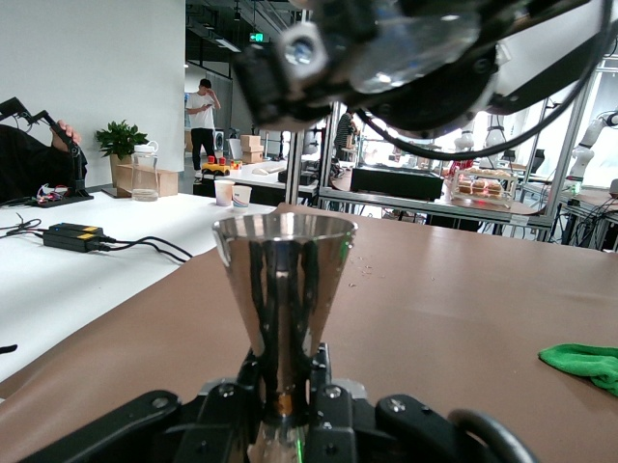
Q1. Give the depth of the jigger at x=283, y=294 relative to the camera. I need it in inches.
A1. 4.3 inches

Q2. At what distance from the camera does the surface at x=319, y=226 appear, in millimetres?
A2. 137 millimetres

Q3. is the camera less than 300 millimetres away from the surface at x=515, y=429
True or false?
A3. false

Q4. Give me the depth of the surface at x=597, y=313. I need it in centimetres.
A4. 73.7 centimetres

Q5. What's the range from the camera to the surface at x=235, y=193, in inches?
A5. 53.7 inches

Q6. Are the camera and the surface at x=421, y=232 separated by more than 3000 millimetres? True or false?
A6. false

